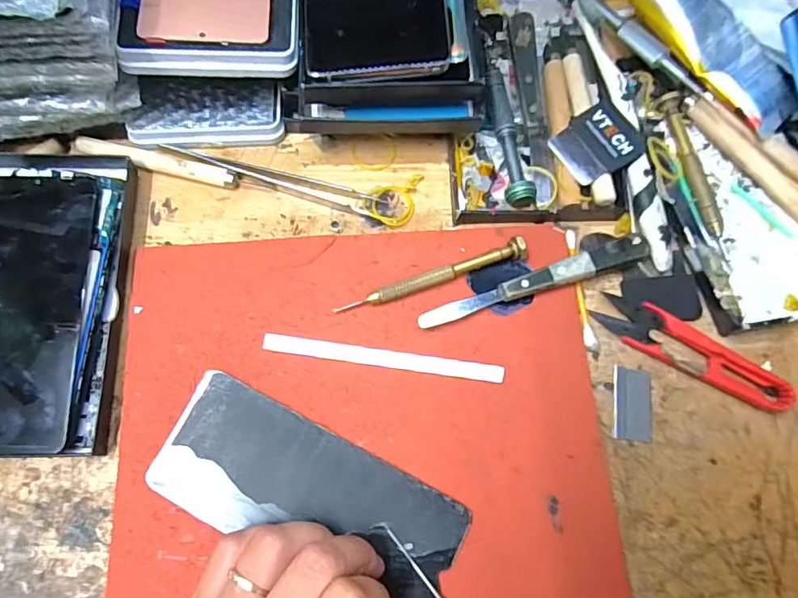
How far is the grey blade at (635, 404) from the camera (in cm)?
27.8
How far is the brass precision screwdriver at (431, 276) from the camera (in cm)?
29.1
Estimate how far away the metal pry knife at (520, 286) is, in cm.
28.8
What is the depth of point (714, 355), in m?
0.270
